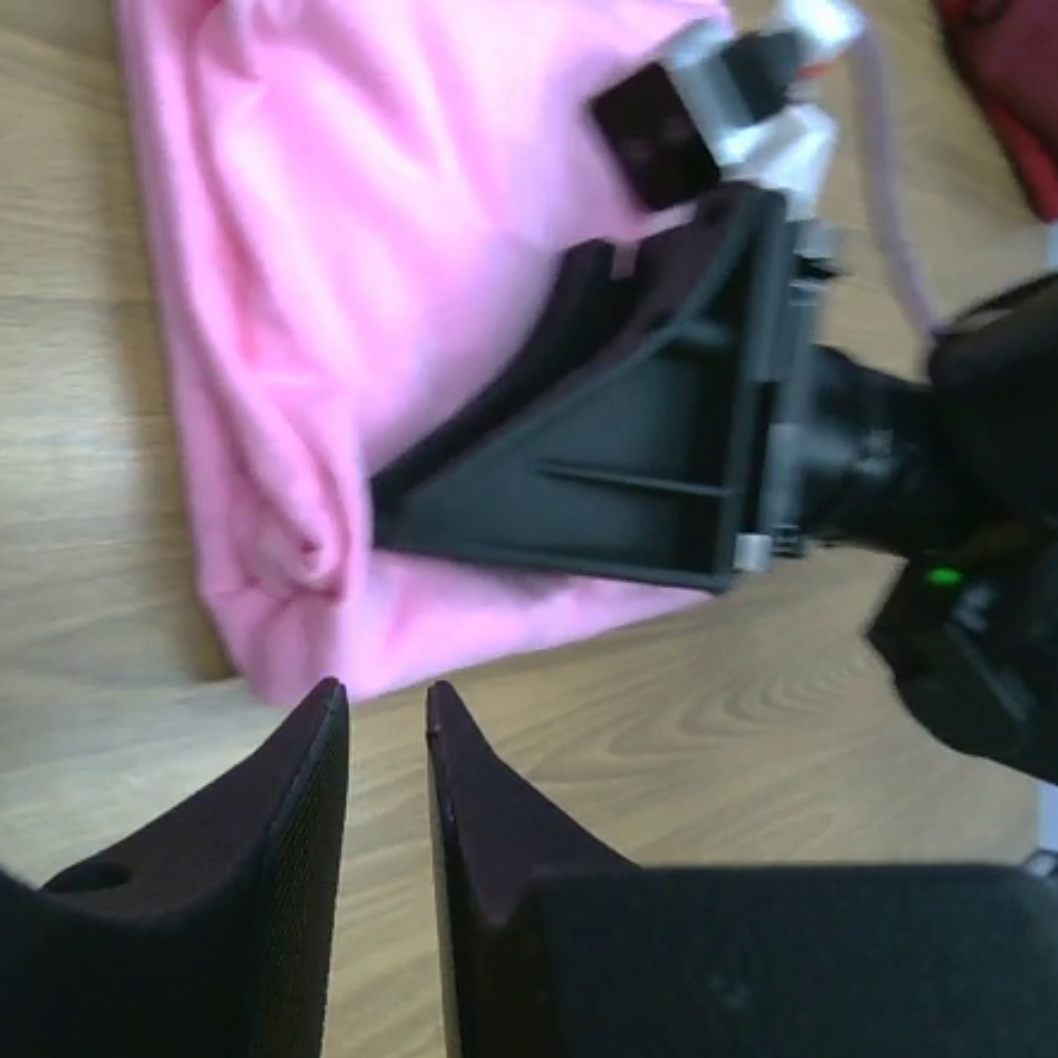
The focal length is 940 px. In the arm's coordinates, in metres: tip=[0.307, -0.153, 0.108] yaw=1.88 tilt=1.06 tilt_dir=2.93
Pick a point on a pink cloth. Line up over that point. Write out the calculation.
Pink cloth: at (371, 173)
Going straight down, the gripper lands at: (125, 659)
Offset right in the picture ≈ 0.057 m
Offset up in the picture ≈ 0.123 m
Picture right, in the arm's axes = (cos(yaw), sin(yaw)) = (cos(1.88), sin(1.88)) = (-0.304, 0.953)
Picture up, in the arm's axes = (-sin(yaw), cos(yaw)) = (-0.953, -0.304)
Move = offset right × picture right + offset up × picture up = 0.057 × (-0.304, 0.953) + 0.123 × (-0.953, -0.304) = (-0.135, 0.017) m
New position = tip + move = (0.307, -0.153) + (-0.135, 0.017) = (0.172, -0.136) m
Distance to move = √((-0.135)² + 0.017²) = 0.136 m
Already lined up (within 0.02 m)? 0.136 ≥ 0.02, so no
